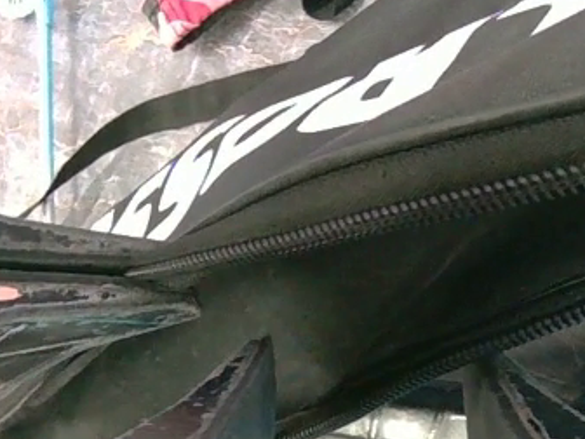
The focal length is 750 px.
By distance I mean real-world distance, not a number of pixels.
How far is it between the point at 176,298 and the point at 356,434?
0.496 feet

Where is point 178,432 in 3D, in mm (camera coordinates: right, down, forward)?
(-14, 27, 96)

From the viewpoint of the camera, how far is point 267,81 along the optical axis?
1.108ft

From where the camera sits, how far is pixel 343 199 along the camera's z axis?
0.136 meters

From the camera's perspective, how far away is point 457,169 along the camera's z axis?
0.402 ft

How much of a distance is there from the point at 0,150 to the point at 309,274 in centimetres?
44.3

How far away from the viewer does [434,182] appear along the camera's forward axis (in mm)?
125

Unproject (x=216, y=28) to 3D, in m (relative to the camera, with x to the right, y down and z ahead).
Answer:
(-0.038, -0.098, 0.404)

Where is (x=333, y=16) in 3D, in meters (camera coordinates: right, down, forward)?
(0.020, -0.091, 0.345)

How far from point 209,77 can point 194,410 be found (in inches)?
12.35

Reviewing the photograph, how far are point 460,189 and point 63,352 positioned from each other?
0.318 ft

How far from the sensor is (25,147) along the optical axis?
0.518 meters

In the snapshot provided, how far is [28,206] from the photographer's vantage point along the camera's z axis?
1.646 feet

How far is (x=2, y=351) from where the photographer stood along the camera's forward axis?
15.6 cm

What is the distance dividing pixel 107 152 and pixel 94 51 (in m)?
0.073

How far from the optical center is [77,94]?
18.98 inches

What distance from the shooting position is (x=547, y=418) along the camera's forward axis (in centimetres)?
9.5
